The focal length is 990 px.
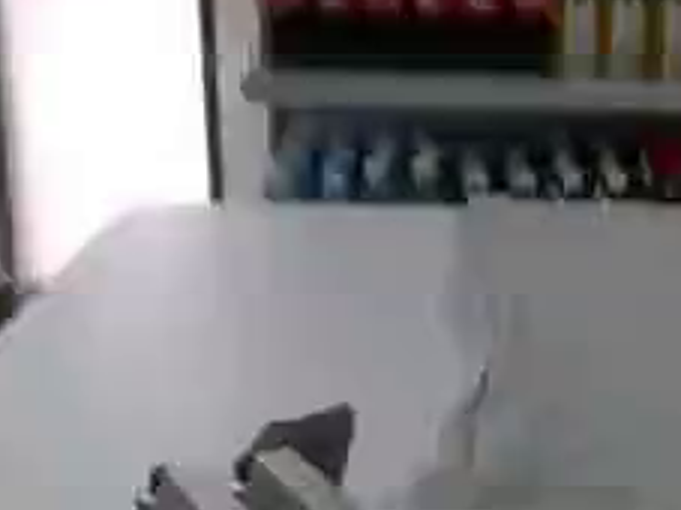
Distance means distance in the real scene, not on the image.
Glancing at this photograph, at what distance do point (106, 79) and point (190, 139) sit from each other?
0.678 feet

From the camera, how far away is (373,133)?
1.640 m

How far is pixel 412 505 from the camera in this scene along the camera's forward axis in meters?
0.391

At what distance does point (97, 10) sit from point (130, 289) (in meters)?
1.600

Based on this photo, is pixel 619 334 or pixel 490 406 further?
pixel 619 334

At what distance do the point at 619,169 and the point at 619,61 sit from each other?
0.607 feet

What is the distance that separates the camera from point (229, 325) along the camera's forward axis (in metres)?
0.546

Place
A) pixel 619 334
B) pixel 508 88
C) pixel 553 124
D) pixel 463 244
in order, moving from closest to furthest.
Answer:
pixel 619 334, pixel 463 244, pixel 508 88, pixel 553 124

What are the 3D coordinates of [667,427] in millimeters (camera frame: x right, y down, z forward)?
(146, 77, 430)

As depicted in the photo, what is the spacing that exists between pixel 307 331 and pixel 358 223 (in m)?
0.164

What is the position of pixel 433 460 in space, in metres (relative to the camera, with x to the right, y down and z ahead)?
(0.040, 0.085, 0.418)

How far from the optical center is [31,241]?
226.2cm

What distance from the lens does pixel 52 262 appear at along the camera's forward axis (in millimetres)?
2272

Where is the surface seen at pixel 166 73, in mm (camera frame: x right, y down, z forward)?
(-349, -376, 2093)

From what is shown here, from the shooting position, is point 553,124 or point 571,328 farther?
point 553,124

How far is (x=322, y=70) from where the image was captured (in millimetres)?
1429

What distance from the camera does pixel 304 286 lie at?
1.945 ft

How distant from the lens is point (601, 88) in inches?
54.00

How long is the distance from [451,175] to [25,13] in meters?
1.057

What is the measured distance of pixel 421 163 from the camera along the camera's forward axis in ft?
4.815

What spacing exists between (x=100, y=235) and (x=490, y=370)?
1.004 feet

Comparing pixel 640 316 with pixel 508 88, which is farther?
pixel 508 88

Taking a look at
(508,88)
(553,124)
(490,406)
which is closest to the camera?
(490,406)
